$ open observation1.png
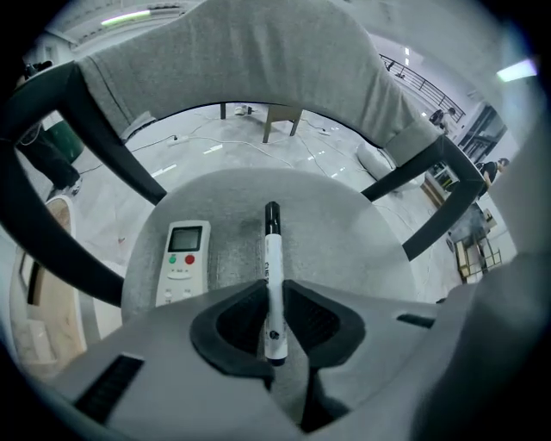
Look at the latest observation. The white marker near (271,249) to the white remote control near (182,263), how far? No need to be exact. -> 8 cm
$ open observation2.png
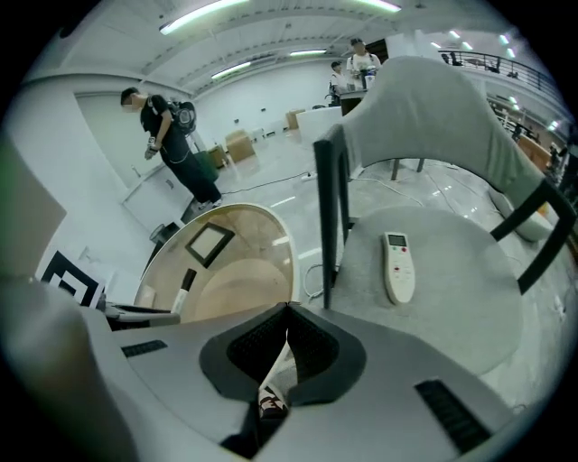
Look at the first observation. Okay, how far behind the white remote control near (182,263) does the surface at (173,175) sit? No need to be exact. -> 62 cm
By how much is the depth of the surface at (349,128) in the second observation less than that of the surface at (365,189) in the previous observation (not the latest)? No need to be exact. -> 10 cm
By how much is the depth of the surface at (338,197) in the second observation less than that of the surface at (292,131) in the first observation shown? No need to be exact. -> 107 cm
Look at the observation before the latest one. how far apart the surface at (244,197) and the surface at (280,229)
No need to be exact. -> 8 cm
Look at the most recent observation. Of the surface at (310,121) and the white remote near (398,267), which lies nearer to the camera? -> the white remote near (398,267)
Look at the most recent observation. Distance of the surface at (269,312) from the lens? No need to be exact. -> 9 cm
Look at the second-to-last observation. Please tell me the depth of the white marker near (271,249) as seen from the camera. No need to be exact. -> 12 cm
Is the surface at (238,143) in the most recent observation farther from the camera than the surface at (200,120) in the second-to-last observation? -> yes
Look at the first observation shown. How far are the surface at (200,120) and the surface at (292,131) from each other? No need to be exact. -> 110 cm
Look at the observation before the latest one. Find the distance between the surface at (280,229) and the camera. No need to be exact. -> 13 cm
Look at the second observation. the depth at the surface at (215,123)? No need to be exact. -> 375 cm
